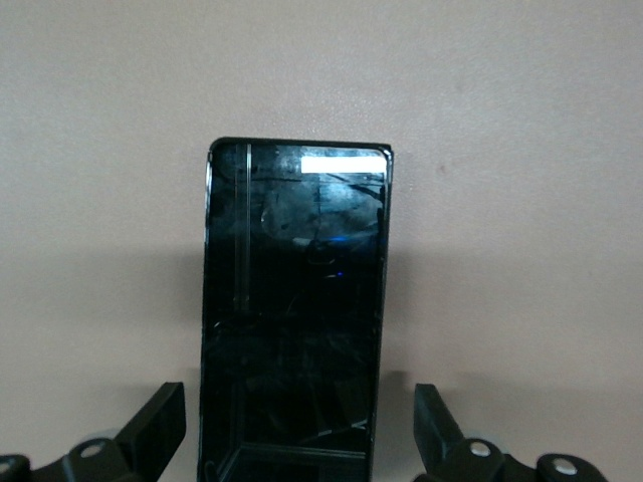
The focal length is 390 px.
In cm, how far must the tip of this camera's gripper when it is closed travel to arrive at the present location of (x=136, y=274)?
8.6

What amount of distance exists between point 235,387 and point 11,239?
4.56 inches

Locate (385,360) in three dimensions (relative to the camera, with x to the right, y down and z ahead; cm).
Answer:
(2.5, 4.8, 16.3)

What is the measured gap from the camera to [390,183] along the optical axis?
0.469 ft

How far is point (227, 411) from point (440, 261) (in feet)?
0.338

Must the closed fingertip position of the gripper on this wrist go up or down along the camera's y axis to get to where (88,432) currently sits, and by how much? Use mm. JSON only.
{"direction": "down", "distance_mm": 21}

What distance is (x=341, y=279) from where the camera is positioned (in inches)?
5.76

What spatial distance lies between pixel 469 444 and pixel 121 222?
152 mm

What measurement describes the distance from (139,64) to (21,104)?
0.053 meters

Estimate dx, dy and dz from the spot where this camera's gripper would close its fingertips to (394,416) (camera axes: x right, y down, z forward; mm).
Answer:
(40, 11, 1)

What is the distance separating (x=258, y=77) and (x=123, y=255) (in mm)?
93

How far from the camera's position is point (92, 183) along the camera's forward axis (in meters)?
0.161

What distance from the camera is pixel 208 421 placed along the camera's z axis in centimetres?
15.2

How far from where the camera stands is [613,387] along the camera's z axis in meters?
0.158

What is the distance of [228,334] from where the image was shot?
0.150m

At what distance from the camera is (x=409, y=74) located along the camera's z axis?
0.494 feet

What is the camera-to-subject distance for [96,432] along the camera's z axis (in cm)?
17.2

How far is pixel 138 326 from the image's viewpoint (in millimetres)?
167

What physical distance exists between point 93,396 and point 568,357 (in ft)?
0.667

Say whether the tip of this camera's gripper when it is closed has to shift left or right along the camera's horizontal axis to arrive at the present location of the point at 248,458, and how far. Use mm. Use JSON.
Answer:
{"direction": "left", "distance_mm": 20}

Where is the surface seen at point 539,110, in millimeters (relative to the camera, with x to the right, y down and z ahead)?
(83, -52, 149)

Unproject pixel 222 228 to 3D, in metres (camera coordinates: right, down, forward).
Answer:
(-0.038, -0.006, 0.146)
